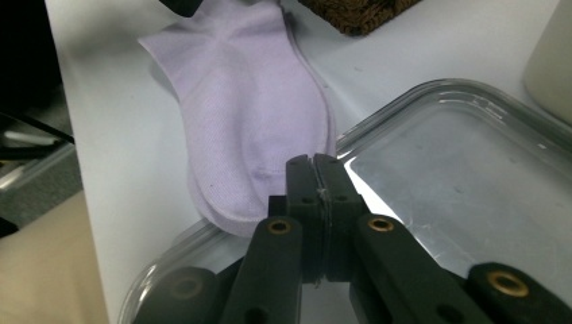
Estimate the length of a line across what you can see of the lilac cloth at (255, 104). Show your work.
Actual span ~ 7.8 cm
Endpoints: (187, 137), (312, 77)
Span in pixels = sqrt((312 - 187)**2 + (137 - 77)**2) = 139 px
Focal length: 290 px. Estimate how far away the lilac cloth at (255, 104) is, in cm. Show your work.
Distance from the camera = focal length * actual span / span in pixels = 290 * 7.8 / 139 = 16.3 cm
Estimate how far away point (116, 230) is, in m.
0.155
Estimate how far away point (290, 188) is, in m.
0.082
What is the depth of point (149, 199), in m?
0.160
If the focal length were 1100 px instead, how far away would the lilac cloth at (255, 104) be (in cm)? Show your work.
Distance from the camera = focal length * actual span / span in pixels = 1100 * 7.8 / 139 = 61.7 cm
